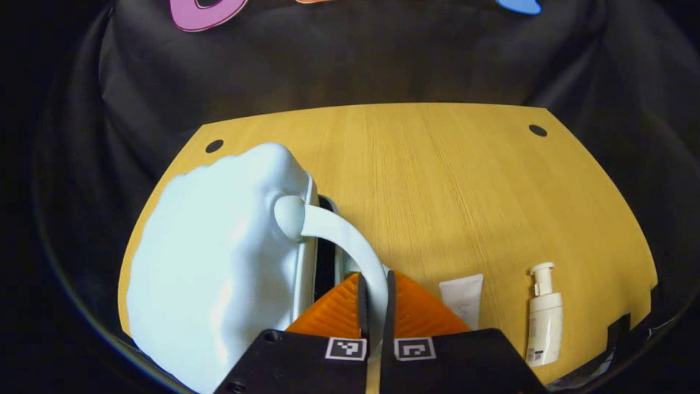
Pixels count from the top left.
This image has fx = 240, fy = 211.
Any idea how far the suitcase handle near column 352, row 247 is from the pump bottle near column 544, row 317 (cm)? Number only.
24.6
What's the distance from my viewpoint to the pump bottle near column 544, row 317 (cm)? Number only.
16.1
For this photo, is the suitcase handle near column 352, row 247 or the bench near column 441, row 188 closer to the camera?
suitcase handle
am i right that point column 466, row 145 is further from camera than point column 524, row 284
yes
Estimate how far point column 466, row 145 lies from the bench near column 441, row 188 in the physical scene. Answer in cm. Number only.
14.4
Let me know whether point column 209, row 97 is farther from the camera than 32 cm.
yes
